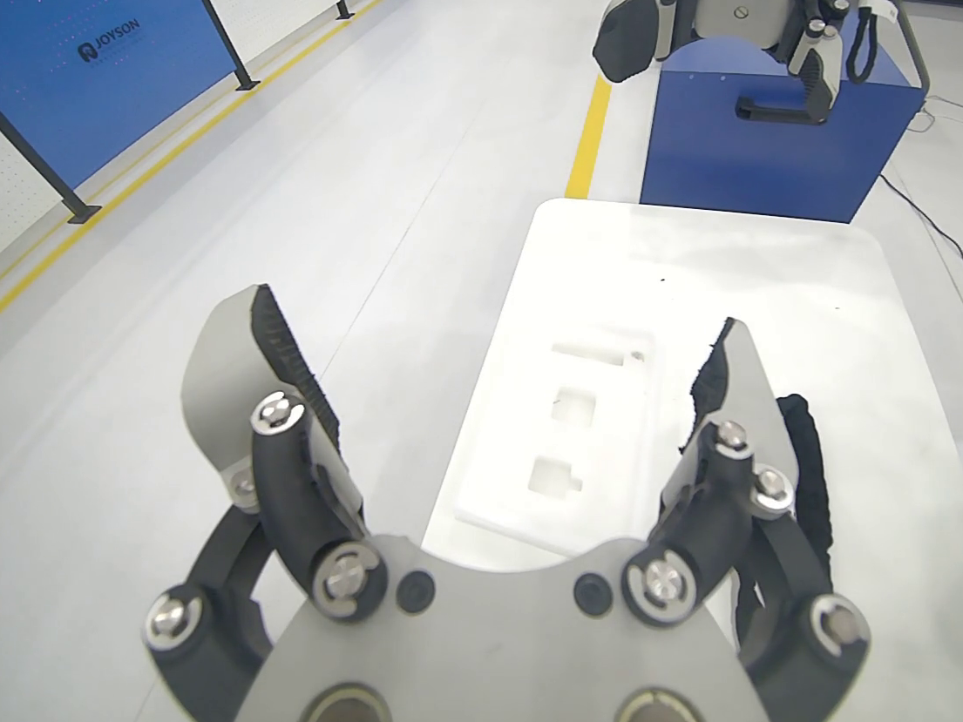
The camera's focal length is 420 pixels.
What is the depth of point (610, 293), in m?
0.669
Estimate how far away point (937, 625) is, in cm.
35.3
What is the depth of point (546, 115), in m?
2.204
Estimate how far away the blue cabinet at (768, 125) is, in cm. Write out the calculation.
True size ~ 40.5 cm
Edge pixels: (653, 115), (900, 138)
Apparent size = sqrt((900 - 653)**2 + (138 - 115)**2) = 248 px
Depth = focal length * true size / apparent size = 420 * 40.5 / 248 = 68.6 cm
